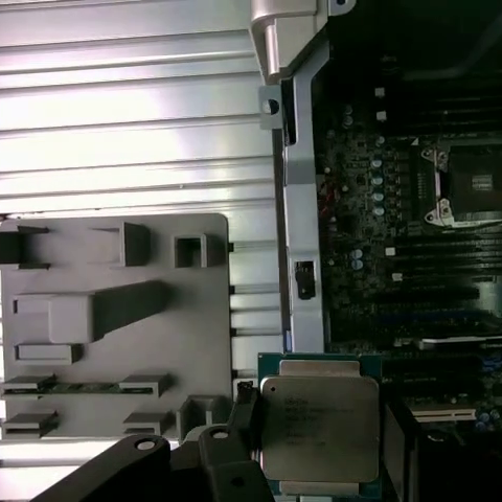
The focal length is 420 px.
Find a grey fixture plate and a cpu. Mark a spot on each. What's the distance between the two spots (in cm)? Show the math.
Grey fixture plate: pixel (109, 325), depth ≈ 27.4 cm
Cpu: pixel (319, 429), depth ≈ 14.3 cm
Offset in the image plane ≈ 13.2 cm
Depth offset = 27.4 - 14.3 = 13.1 cm
Straight-line distance = √(offset in the image plane² + depth offset²) = √(13.2² + 13.1²) = 18.6 cm
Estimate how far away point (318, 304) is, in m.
0.21
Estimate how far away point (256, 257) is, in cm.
38.5
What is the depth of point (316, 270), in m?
0.22
